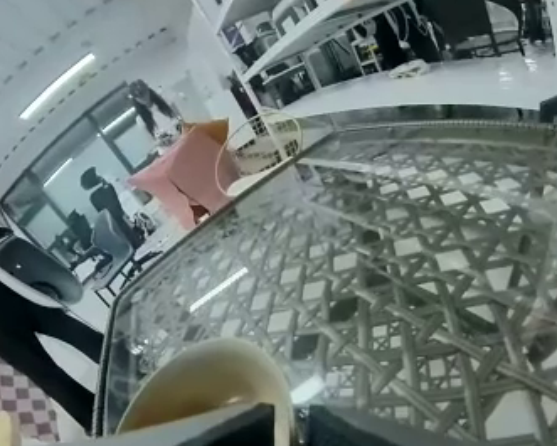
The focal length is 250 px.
What's the z-distance of the spot at pixel (286, 217) from the camera? No need to be exact.
Answer: Approximately 37 centimeters
What's the z-distance of the spot at pixel (152, 187) from the camera? No need to be exact.
Answer: Approximately 166 centimeters
What's the z-distance of the bowl seen at (190, 384) from the camera? No need to be exact.
Answer: Approximately 13 centimeters
What's the z-distance of the spot at pixel (424, 79) from the camera? No need to be exact.
Answer: Approximately 87 centimeters
What's the z-distance of the spot at pixel (185, 84) from the camera? No need to be exact.
Answer: Approximately 443 centimeters
